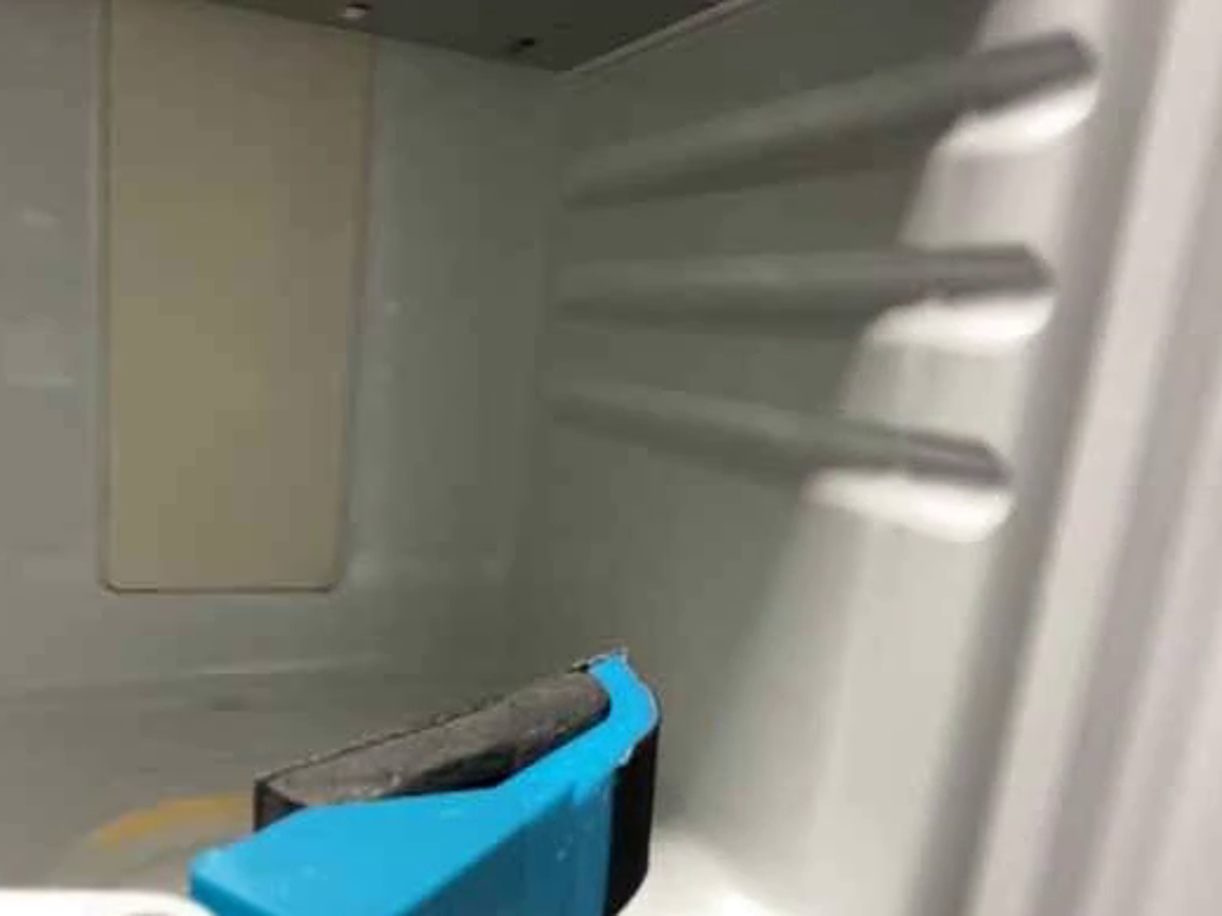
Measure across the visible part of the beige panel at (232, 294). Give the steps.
Real size ≈ 10.7 cm
Opposite edges: (107, 293), (359, 297)
Size in the image = √((359 - 107)² + (297 - 293)²) = 252 px
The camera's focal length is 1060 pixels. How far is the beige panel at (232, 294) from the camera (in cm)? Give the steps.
Depth = focal length × real size / size in the image = 1060 × 10.7 / 252 = 45.0 cm
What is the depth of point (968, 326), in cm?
26.0
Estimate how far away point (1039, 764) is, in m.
0.247
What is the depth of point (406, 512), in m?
0.511
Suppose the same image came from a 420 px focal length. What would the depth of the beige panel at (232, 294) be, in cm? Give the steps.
Depth = focal length × real size / size in the image = 420 × 10.7 / 252 = 17.8 cm
